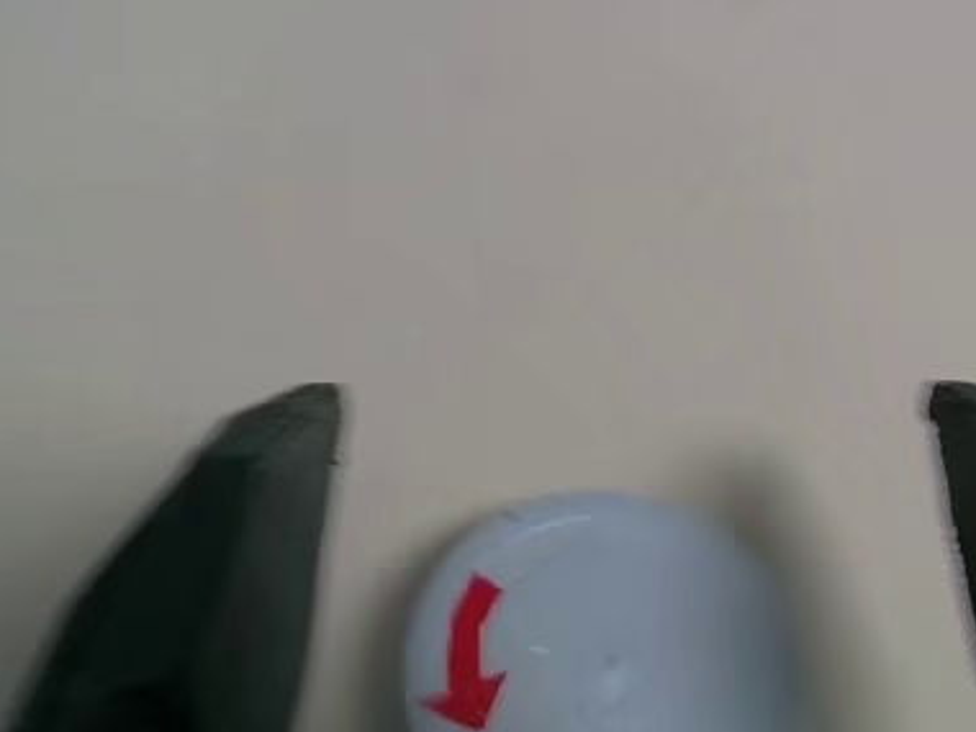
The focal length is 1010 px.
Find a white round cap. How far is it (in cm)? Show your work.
Location: (597, 645)
Endpoints: (403, 671), (796, 662)
Span in the image = √((796 − 403)² + (671 − 662)²) = 393 px
Actual span ≈ 5.7 cm
Distance from the camera = focal length × actual span / span in the image = 1010 × 5.7 / 393 = 14.6 cm
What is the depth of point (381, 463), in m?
0.17
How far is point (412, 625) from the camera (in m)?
0.15
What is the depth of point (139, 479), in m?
0.17
